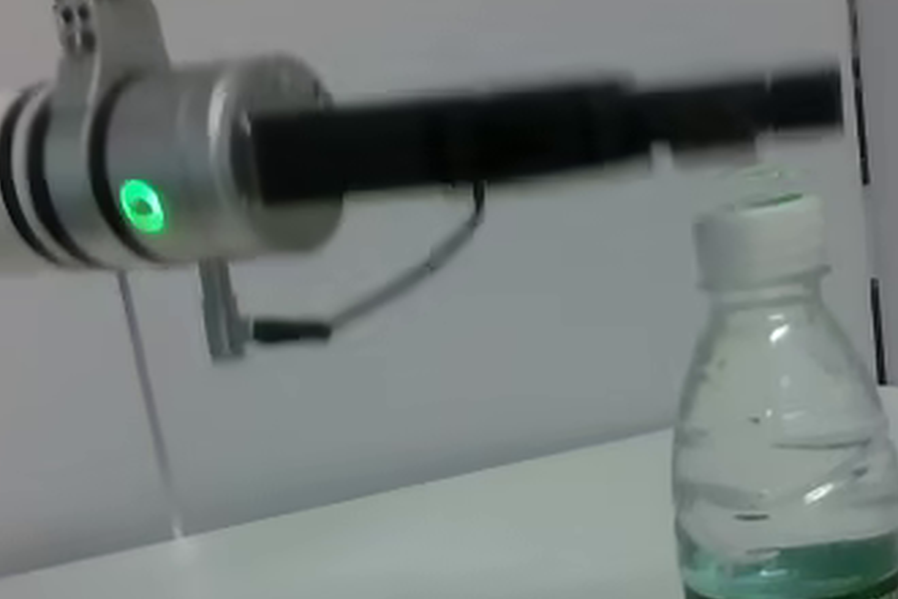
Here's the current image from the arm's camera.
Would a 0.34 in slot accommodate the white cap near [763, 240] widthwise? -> No.
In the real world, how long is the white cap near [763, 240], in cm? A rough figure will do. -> Somewhere around 3 cm.
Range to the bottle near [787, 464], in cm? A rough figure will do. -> The depth is 40 cm.
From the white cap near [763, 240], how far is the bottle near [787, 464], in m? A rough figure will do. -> Close to 0.05 m.
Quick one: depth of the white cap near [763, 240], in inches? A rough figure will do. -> About 16 in from the camera.
